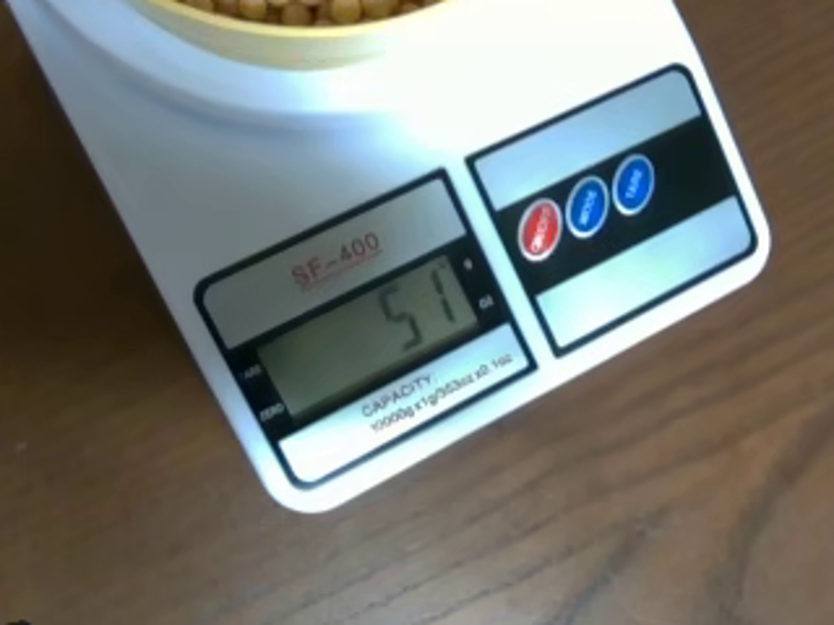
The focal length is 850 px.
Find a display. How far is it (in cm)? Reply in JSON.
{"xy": [355, 345], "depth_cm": 20.4}
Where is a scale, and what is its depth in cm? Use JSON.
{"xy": [436, 217], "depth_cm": 20.7}
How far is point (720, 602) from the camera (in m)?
0.240
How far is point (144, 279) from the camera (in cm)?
21.2
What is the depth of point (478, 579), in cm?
22.5
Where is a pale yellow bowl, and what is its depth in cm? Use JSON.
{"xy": [269, 45], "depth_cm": 16.3}
